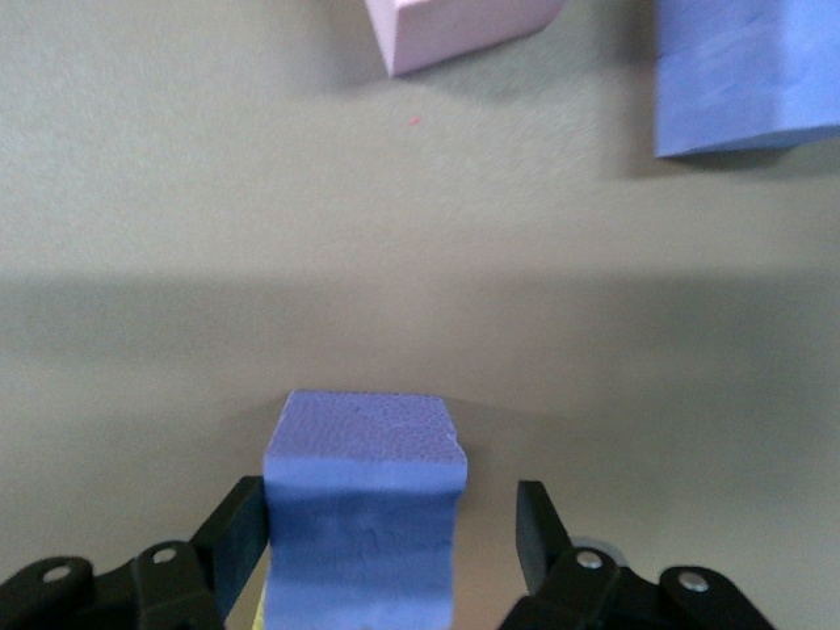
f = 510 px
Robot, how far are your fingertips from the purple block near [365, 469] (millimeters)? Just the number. 30
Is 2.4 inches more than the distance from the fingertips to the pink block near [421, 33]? no
